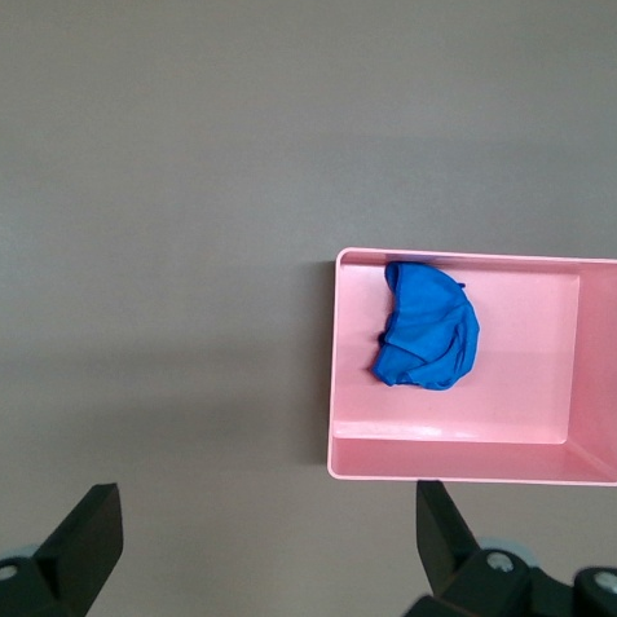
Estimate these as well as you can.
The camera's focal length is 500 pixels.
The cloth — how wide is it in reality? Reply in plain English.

From the image, the width of the cloth is estimated at 10.8 centimetres.

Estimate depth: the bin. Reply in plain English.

Seen from the camera, the bin lies at a depth of 62.6 centimetres.

